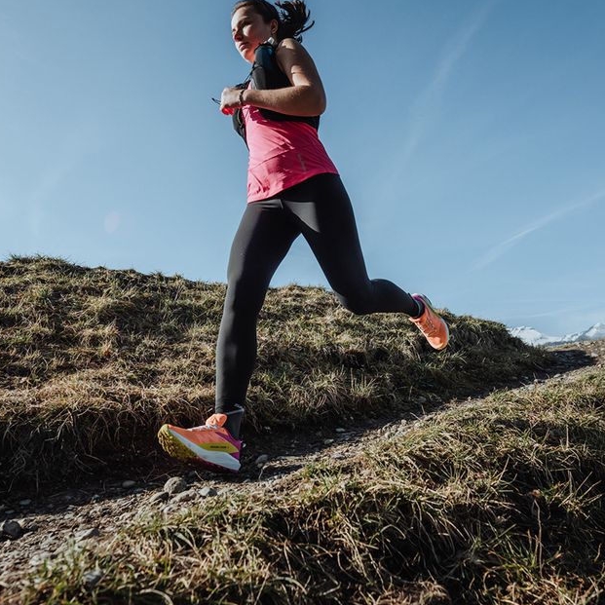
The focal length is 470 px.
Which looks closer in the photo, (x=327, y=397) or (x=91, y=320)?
(x=327, y=397)

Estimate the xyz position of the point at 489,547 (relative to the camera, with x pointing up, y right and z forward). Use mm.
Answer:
(-1075, 820, 2136)

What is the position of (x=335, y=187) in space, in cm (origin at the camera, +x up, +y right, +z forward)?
(85, 24, 349)

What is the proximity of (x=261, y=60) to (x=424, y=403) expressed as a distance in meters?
3.89

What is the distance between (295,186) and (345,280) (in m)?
0.78

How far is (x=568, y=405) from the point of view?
3.62 metres

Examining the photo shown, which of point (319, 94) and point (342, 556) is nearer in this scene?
point (342, 556)

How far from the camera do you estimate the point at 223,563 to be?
5.77 feet

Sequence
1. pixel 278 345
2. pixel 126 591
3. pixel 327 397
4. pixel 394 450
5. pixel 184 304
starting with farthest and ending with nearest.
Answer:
1. pixel 184 304
2. pixel 278 345
3. pixel 327 397
4. pixel 394 450
5. pixel 126 591

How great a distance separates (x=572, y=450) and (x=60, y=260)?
9972mm

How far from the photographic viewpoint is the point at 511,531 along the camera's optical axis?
2.28m

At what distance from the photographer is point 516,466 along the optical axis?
8.86 feet

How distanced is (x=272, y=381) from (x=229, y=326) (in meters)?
1.69

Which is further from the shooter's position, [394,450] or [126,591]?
[394,450]

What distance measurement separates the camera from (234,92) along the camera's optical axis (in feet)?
11.9

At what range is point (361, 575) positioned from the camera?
1892mm

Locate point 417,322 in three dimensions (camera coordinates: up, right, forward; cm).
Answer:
(-21, 118, 494)

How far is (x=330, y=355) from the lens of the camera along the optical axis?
6.21 m

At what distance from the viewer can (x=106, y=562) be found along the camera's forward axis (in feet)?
5.52

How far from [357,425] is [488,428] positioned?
5.84 feet

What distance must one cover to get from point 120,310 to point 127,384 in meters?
3.35

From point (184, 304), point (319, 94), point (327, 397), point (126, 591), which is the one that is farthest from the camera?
point (184, 304)

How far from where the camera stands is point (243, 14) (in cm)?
378
